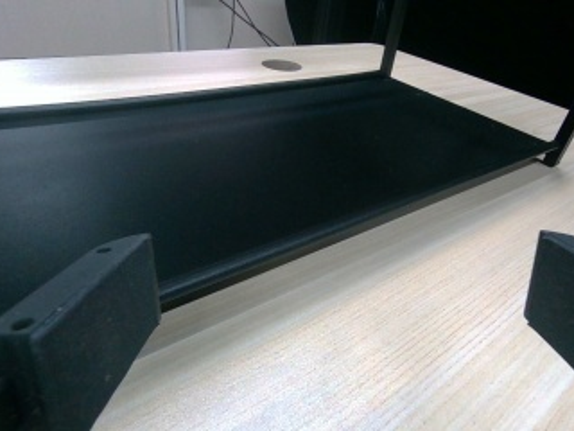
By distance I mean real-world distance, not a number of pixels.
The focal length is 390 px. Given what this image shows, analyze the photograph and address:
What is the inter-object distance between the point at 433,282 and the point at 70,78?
11.05 inches

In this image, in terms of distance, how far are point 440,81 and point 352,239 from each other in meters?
0.294

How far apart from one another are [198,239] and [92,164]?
0.245 ft

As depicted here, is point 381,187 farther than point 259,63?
No

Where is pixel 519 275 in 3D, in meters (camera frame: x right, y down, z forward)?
(0.099, 0.026, 0.160)

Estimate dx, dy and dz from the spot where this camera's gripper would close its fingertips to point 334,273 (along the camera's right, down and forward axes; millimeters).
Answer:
(2, 15, 37)

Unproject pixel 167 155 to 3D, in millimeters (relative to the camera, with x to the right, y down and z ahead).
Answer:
(-58, -30, 196)

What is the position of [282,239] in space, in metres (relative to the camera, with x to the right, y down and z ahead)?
(-0.001, 0.009, 0.148)

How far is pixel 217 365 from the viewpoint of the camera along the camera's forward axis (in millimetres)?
113

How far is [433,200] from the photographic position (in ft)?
0.628

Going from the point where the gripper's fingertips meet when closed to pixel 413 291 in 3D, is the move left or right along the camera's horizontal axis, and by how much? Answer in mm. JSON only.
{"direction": "right", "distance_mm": 32}

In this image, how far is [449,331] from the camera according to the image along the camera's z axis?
131 mm

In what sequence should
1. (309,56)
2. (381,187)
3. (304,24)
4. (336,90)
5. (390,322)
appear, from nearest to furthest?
(390,322), (381,187), (336,90), (309,56), (304,24)

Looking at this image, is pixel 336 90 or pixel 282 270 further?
pixel 336 90

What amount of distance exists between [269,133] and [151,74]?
5.55 inches

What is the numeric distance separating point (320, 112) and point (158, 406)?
214 mm

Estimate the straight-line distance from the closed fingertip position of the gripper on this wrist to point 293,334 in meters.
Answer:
0.036

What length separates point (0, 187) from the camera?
160 millimetres

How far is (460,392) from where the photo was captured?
0.368 feet

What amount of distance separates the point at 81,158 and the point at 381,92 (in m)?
0.239

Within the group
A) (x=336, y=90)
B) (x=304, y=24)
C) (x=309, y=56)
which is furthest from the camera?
(x=304, y=24)

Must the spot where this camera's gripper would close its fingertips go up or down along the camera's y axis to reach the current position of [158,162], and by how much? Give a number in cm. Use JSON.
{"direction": "up", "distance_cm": 3.3}

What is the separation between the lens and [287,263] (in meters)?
0.151

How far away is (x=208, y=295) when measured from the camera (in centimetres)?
13.5

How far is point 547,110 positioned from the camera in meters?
0.345

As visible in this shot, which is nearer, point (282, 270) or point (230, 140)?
point (282, 270)

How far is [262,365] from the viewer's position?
0.376ft
